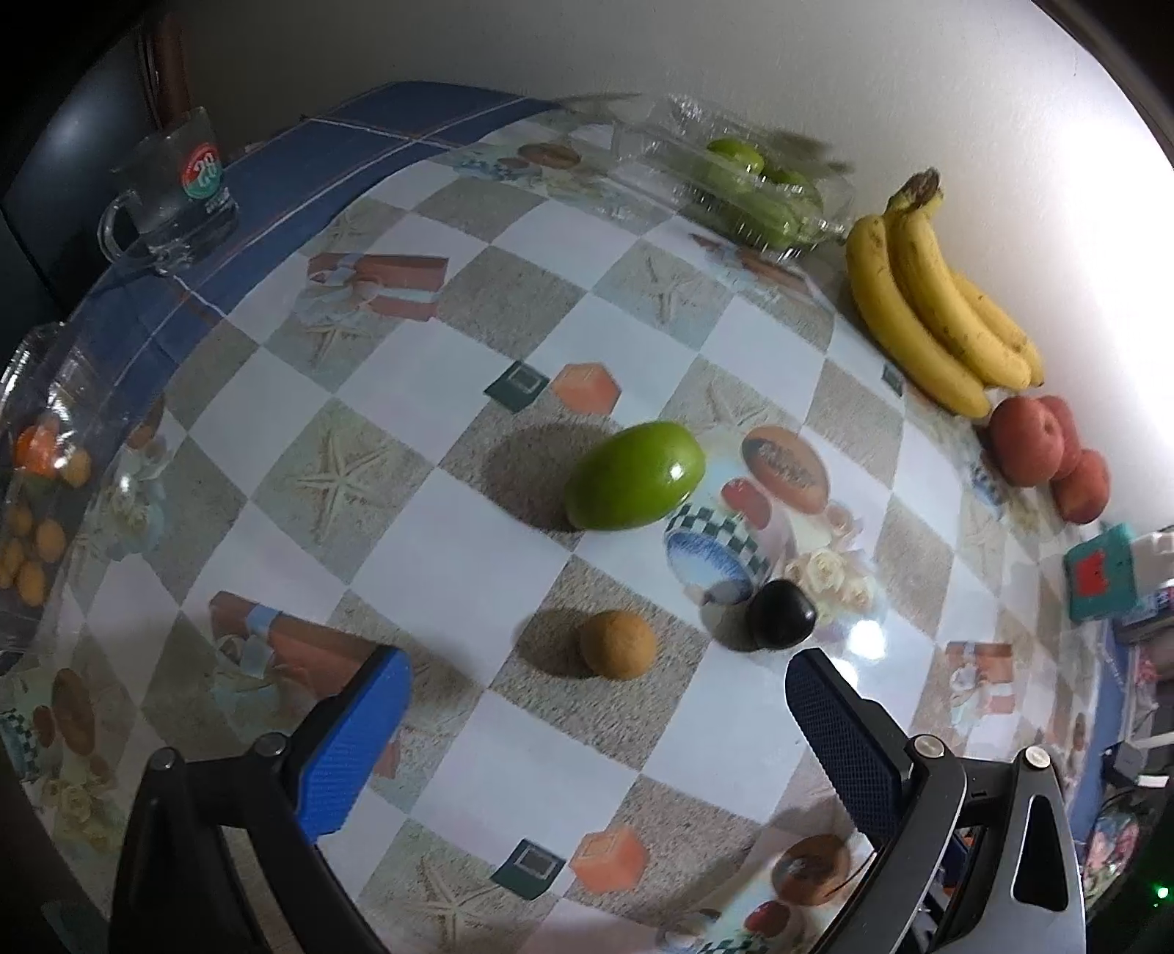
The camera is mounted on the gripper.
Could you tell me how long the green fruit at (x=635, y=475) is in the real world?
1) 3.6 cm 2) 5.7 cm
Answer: 2) 5.7 cm
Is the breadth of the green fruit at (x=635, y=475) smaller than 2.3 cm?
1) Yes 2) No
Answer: 2) No
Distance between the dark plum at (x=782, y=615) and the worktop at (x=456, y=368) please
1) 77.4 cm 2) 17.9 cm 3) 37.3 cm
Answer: 2) 17.9 cm
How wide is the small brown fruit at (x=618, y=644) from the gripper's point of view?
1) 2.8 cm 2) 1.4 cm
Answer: 1) 2.8 cm
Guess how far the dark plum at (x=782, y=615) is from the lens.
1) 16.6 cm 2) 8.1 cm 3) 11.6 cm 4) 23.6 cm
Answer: 1) 16.6 cm
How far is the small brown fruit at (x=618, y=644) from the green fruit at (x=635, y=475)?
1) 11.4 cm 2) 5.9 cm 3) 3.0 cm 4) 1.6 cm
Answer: 2) 5.9 cm
